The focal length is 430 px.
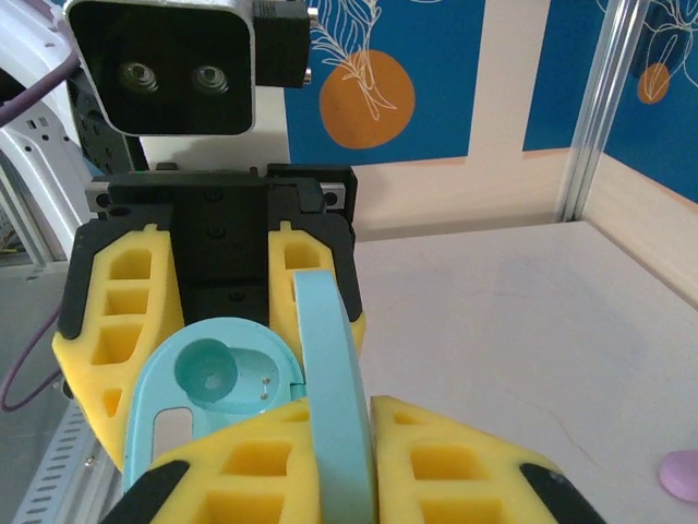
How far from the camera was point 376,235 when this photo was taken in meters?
0.864

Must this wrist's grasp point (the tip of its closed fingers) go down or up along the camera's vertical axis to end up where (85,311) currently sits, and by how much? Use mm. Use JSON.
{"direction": "up", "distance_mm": 21}

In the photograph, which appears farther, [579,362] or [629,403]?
[579,362]

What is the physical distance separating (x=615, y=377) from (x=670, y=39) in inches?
20.09

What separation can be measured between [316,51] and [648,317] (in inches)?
24.72

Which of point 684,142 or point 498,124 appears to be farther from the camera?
point 498,124

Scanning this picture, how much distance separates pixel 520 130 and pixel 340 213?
2.388 ft

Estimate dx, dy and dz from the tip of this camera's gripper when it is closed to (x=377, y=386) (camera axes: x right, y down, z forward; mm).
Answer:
(36, 118, 427)

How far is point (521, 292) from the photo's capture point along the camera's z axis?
0.663 meters

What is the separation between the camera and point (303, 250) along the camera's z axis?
0.132 meters

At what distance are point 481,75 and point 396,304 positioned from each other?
1.354 feet

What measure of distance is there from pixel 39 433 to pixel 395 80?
69.1 cm

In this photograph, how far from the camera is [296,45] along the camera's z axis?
121mm

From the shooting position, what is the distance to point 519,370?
53.3 centimetres

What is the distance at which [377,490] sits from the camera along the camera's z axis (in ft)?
0.212

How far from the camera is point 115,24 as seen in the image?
9.6cm

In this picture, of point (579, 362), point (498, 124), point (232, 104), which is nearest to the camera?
point (232, 104)

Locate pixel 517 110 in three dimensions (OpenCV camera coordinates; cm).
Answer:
(30.5, -27.0, 76.0)

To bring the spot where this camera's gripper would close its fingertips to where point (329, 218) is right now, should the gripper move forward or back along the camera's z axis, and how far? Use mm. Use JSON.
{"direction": "forward", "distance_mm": 47}

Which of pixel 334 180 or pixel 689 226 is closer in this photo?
pixel 334 180

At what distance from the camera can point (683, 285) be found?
64.9cm

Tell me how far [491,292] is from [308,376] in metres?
0.642

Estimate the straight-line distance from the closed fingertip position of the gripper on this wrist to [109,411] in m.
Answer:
0.057

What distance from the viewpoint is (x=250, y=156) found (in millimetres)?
158

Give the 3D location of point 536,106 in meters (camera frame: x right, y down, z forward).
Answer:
(0.338, -0.278, 0.761)

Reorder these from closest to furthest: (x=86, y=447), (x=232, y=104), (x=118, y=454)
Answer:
1. (x=118, y=454)
2. (x=232, y=104)
3. (x=86, y=447)

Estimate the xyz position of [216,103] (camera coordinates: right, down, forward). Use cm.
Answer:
(-3.6, -4.4, 11.7)
